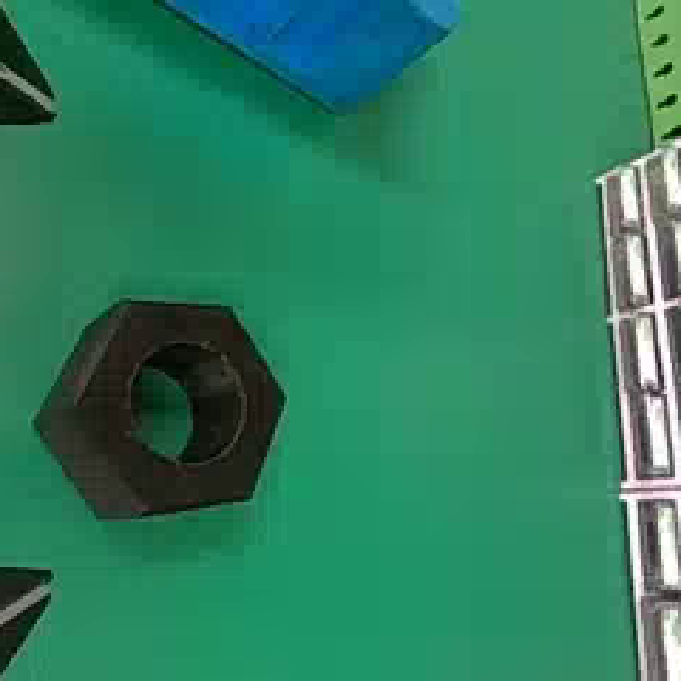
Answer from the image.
A grasp on the nut requires a jaw opening of about 9.6 centimeters.
